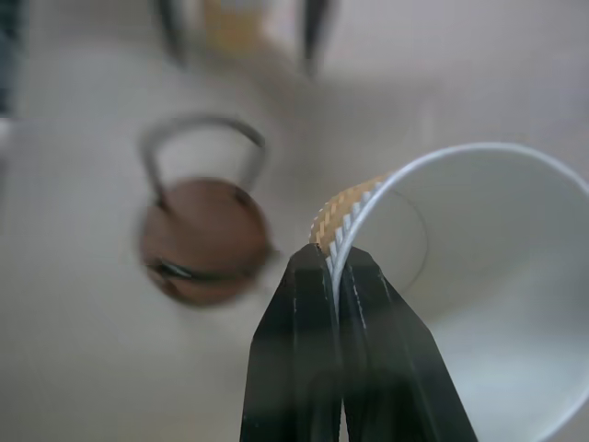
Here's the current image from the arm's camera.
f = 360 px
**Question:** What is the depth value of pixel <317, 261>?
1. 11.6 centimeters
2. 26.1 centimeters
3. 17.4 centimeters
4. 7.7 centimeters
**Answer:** 4. 7.7 centimeters

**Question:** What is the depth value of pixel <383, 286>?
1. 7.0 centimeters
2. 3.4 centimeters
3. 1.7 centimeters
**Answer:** 1. 7.0 centimeters

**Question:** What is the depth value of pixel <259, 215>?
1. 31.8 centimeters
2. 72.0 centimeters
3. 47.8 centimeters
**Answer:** 1. 31.8 centimeters

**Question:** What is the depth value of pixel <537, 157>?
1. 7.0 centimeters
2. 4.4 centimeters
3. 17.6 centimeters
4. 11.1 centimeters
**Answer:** 1. 7.0 centimeters

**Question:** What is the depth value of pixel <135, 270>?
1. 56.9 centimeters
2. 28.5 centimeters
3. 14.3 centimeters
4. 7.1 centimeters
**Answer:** 2. 28.5 centimeters

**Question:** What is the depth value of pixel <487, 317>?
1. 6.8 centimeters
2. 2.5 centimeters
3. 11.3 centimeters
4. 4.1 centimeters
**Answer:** 3. 11.3 centimeters

